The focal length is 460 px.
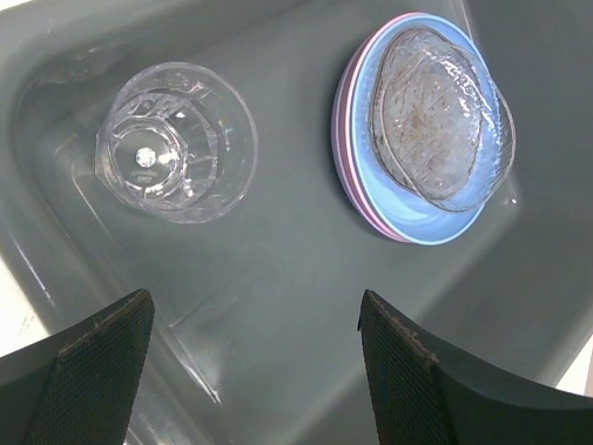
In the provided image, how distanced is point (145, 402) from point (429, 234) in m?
0.31

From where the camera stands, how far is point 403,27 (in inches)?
15.42

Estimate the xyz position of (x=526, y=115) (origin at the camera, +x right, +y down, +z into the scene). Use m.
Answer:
(0.247, -0.114, 0.513)

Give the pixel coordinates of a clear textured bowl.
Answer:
(437,119)

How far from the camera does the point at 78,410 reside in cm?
9.1

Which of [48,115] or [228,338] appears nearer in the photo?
[48,115]

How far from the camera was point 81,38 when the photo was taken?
166 mm

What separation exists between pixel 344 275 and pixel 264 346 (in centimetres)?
9.9

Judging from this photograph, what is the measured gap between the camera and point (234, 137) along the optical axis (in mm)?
278

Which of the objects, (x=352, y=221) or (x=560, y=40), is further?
(x=560, y=40)

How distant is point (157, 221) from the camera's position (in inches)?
12.63

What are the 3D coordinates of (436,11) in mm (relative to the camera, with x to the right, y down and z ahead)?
(138, -209, 472)

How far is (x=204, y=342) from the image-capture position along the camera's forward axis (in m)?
0.34

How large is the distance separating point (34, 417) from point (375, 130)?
347 mm

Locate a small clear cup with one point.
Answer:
(175,142)

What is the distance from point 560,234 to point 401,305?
0.645 ft

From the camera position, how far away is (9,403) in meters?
0.07

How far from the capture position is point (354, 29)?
412mm

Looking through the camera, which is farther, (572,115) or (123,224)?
(572,115)
